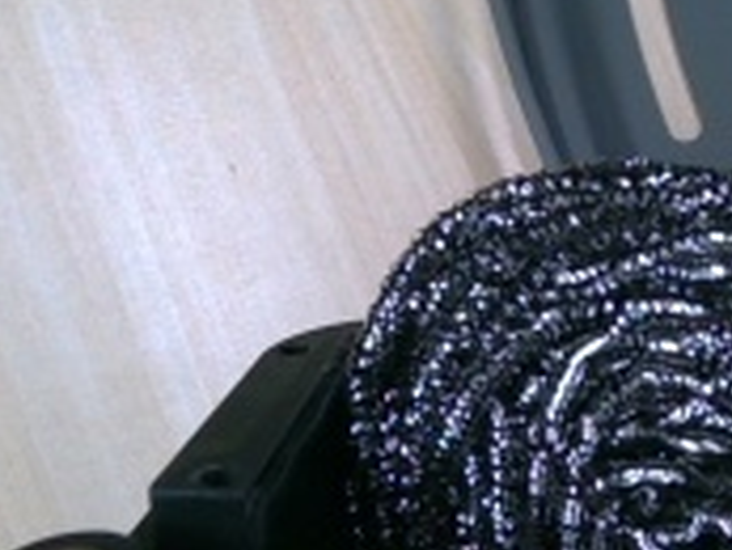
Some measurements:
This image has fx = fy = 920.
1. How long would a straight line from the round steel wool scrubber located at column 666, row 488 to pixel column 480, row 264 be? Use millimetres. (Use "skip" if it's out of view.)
22 mm
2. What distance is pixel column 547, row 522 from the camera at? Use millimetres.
62 mm
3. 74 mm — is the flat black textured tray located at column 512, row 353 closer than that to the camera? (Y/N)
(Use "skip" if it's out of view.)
skip
